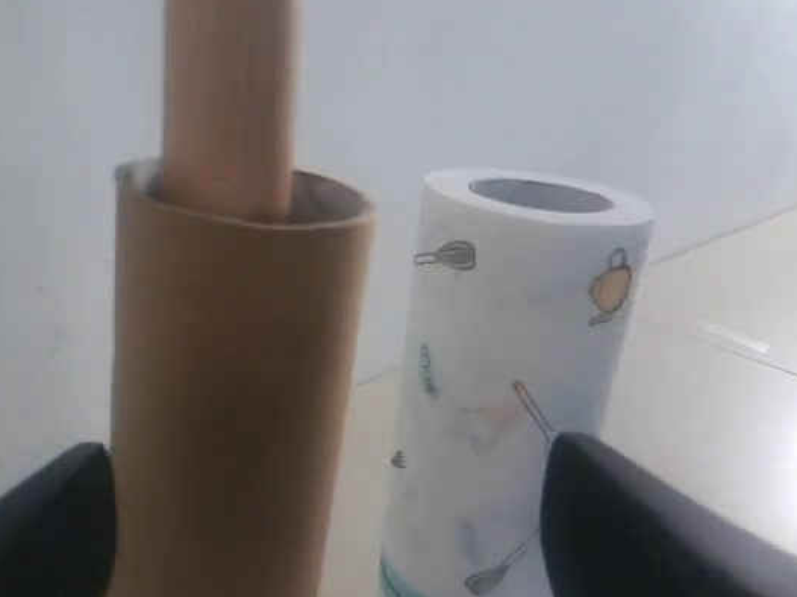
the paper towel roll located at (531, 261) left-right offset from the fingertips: 6.1 cm right
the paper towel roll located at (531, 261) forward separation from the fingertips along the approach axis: 12.6 cm
